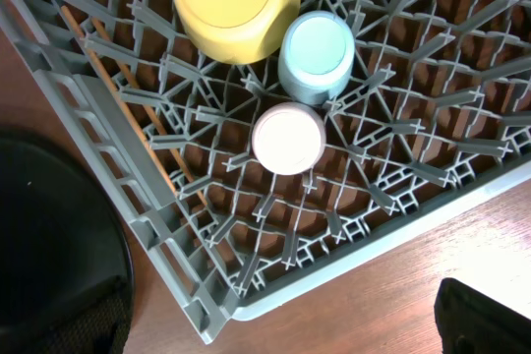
Q: Project the fingertip-to-large grey lattice dishwasher rack at (369,203) vector onto the approach axis: how long is it? Measure in mm. No need to be exact.
A: 252 millimeters
Q: Right or left: which way to slide the gripper toward the yellow bowl at (236,29)?
A: left
Q: In the robot's wrist image, does the tool tip move up or down to aim at the yellow bowl at (236,29)?
A: up
